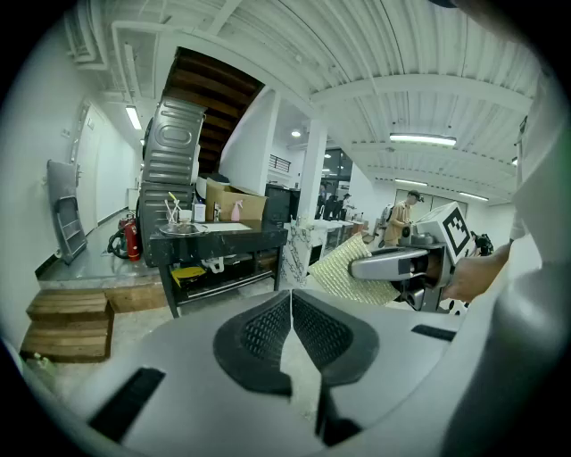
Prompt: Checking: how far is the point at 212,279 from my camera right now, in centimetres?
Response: Roughly 106.4 cm

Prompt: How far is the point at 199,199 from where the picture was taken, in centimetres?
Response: Roughly 187.2 cm

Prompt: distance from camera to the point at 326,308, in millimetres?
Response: Roughly 74 mm

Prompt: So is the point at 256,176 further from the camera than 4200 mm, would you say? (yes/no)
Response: No

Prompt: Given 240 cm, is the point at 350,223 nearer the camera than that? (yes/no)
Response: No

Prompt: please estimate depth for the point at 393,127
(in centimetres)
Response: Roughly 191.2 cm

